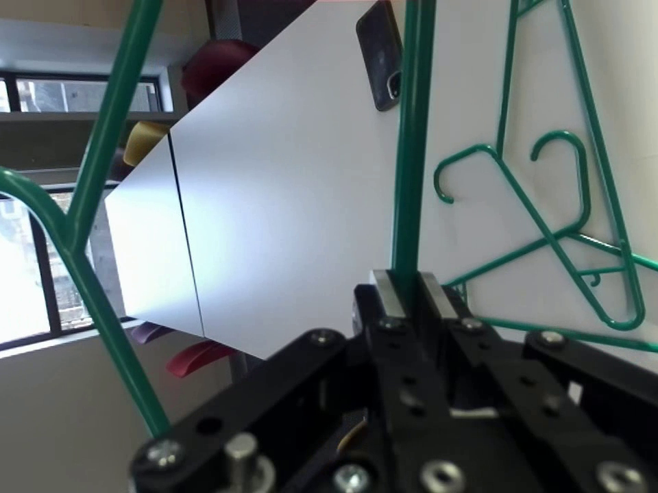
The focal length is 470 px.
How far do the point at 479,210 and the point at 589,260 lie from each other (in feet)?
0.483

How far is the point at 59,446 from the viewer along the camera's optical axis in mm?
2774

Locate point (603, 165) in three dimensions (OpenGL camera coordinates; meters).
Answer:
(0.278, 0.082, -0.487)

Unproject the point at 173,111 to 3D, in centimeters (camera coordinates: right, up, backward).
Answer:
(-105.3, 91.4, -312.8)

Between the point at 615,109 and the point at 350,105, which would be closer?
the point at 615,109

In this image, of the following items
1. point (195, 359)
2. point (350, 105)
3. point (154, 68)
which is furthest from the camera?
point (154, 68)

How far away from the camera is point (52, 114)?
9.056 ft

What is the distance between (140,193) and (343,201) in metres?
1.468

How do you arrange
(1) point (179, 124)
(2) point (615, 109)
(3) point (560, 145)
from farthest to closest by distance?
(1) point (179, 124) > (3) point (560, 145) > (2) point (615, 109)

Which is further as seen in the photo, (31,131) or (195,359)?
(31,131)

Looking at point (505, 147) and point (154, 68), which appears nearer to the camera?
point (505, 147)

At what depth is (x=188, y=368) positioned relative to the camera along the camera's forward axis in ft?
6.323

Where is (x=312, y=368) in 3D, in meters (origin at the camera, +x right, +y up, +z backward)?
(-0.004, -0.028, -0.110)

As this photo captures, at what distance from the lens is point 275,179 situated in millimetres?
1058

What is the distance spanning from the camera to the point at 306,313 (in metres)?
1.044

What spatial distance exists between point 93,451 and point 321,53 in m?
2.988

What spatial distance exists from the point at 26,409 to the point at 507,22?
3156 mm

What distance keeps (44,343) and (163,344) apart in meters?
0.723

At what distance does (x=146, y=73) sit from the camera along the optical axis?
129.97 inches

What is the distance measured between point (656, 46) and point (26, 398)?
3247 millimetres

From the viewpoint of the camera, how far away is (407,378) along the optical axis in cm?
10.1

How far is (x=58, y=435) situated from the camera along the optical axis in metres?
2.774

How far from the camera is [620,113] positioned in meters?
0.472
